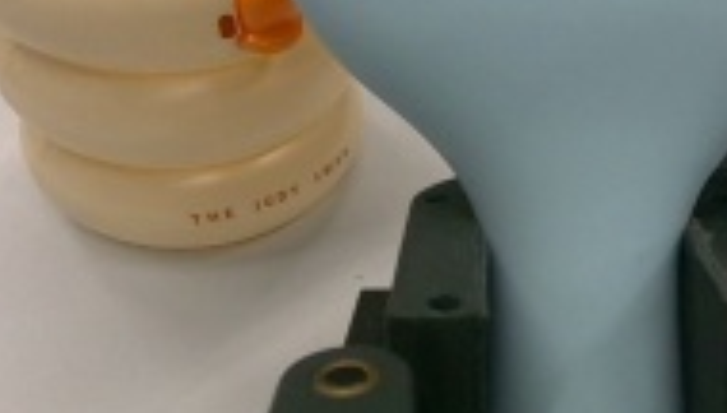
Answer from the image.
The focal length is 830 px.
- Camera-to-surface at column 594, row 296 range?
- 8.2 centimetres
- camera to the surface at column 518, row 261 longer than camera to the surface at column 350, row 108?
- nope
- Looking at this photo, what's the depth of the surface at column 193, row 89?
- 21.6 centimetres
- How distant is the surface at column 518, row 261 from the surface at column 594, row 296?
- 0.8 centimetres
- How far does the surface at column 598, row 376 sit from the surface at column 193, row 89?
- 15.6 centimetres
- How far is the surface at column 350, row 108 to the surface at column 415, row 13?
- 19.0 centimetres
